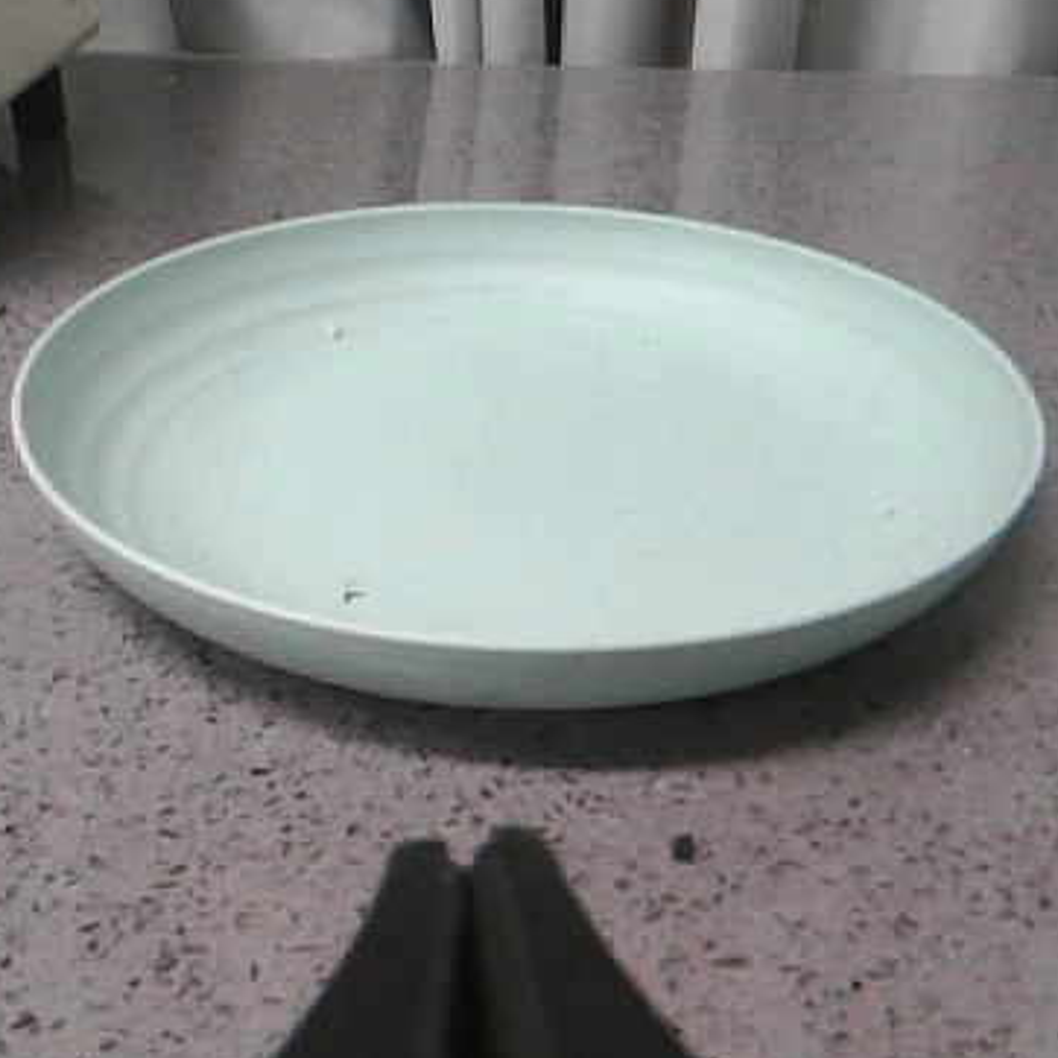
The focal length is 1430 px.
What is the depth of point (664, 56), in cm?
64.4
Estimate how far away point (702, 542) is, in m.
0.278
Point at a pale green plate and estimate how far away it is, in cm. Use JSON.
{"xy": [477, 454], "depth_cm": 30.6}
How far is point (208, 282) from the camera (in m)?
0.339
